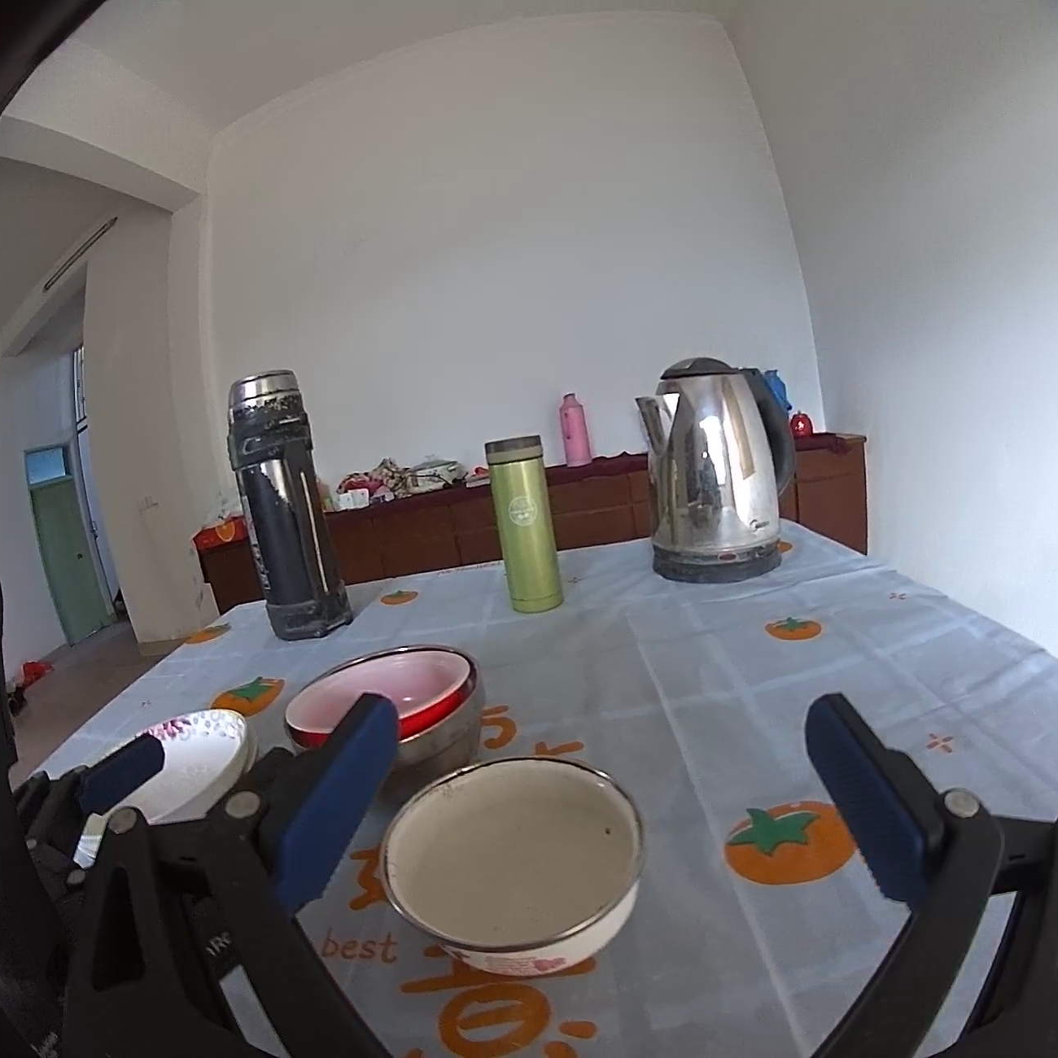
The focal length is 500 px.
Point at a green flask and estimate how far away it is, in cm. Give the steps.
Pixel: (521, 497)
Edge pixels: (498, 528), (551, 521)
Size in the image = √((551 − 498)² + (528 − 521)²) = 53 px
Real size ≈ 5.7 cm
Depth = focal length × real size ÷ size in the image = 500 × 5.7 ÷ 53 = 53.8 cm
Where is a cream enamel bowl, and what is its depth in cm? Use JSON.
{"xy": [512, 861], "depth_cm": 20.0}
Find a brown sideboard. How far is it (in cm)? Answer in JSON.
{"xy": [597, 501], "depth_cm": 225.1}
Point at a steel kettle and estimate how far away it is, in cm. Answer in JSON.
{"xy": [715, 424], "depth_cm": 52.1}
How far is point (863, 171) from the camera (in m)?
1.48
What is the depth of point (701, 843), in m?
0.20
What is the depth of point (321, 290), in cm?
222.7
